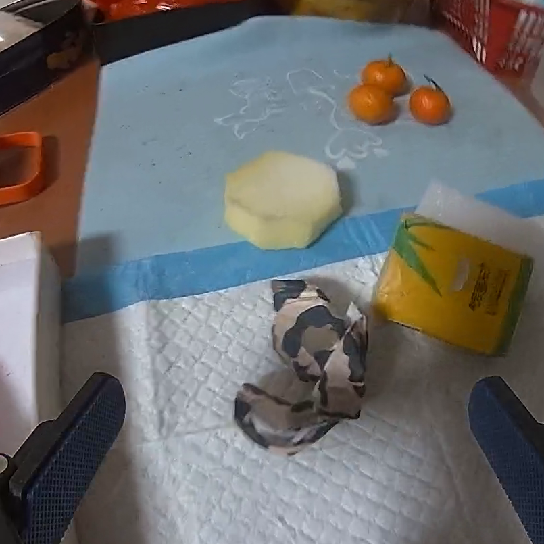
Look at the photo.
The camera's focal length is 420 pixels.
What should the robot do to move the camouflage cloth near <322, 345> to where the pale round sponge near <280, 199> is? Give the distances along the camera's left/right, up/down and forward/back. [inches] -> 0.8 to the left; 2.8 up; 2.4 forward
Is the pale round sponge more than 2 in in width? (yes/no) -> yes
